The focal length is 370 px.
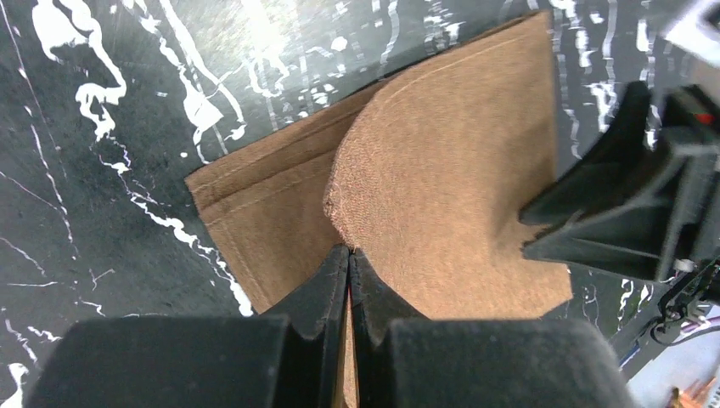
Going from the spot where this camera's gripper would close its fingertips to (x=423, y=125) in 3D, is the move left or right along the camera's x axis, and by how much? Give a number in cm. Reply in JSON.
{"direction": "right", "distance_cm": 4.5}

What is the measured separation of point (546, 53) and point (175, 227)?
0.810ft

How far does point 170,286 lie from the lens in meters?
0.197

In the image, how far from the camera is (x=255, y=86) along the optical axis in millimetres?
184

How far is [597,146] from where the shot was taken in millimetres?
252

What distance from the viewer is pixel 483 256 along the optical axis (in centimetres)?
28.5

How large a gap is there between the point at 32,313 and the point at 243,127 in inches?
5.26

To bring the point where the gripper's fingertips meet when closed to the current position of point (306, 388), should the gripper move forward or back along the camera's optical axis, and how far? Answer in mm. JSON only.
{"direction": "back", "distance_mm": 99}

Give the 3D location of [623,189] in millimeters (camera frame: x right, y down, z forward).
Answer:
(158, -10, 212)

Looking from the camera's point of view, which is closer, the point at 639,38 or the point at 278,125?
the point at 278,125

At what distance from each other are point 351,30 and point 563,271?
0.870 ft

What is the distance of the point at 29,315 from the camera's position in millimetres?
173

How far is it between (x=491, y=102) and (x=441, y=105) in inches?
1.44

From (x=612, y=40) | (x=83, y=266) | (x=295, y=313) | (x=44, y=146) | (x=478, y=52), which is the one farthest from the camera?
(x=612, y=40)

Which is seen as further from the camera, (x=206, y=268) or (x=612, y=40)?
(x=612, y=40)

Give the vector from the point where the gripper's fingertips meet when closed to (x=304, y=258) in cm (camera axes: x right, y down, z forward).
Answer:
(-2.7, 1.3, 7.2)

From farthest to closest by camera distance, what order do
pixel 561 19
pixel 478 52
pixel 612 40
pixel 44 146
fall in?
pixel 612 40, pixel 561 19, pixel 478 52, pixel 44 146

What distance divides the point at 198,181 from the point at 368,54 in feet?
0.375

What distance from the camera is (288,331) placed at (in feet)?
0.121

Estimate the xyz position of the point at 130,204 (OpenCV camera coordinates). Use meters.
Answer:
(-0.108, -0.002, 0.177)

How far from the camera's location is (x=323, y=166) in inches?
8.24

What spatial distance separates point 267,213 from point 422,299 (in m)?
0.133

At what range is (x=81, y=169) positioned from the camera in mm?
164

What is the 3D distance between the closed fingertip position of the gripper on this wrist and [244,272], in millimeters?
87

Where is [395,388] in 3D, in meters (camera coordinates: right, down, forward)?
(0.004, 0.016, 0.032)

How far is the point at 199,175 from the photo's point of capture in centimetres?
18.5

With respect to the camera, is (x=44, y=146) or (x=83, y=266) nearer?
(x=44, y=146)
